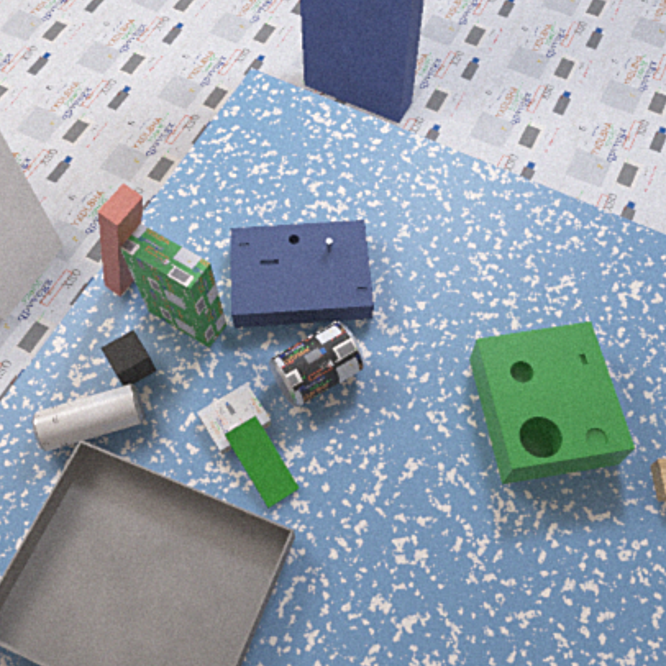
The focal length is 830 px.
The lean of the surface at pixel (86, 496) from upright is 90 deg.
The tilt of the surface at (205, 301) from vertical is 0 deg.
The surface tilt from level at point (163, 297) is 90 deg.
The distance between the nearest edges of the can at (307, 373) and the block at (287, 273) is 1 inch.
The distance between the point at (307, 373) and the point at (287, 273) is 7 inches.
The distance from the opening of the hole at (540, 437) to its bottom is 2 inches.
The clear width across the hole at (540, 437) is 2 inches.
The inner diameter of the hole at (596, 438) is 1 inch.
